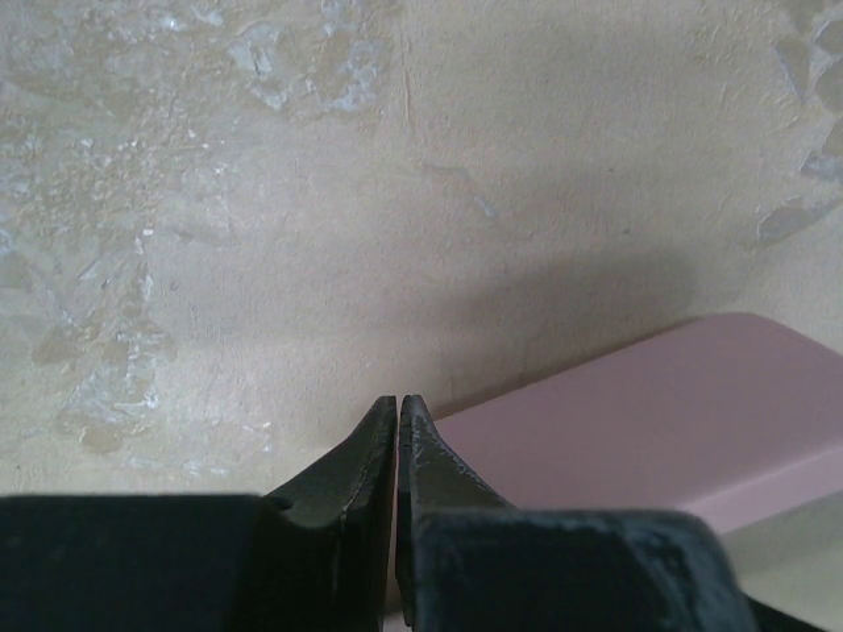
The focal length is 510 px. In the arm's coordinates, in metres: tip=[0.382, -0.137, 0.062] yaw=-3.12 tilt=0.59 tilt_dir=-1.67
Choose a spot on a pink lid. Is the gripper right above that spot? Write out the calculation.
Pink lid: pixel (646, 428)
Where the gripper would land: (394, 357)
Gap right in the picture ≈ 0.076 m
Gap up in the picture ≈ -0.011 m
Picture right, in the arm's axes = (cos(yaw), sin(yaw)) = (cos(-3.12), sin(-3.12)) = (-1.000, -0.022)
Picture up, in the arm's axes = (-sin(yaw), cos(yaw)) = (0.022, -1.000)
Move = gap right × picture right + gap up × picture up = 0.076 × (-1.000, -0.022) + (-0.011) × (0.022, -1.000) = (-0.076, 0.009) m
Target = tip + move = (0.382, -0.137) + (-0.076, 0.009) = (0.306, -0.128) m
Length of the move = √((-0.076)² + 0.009²) = 0.077 m
Lined up (within 0.02 m)? 0.077 ≥ 0.02, so no
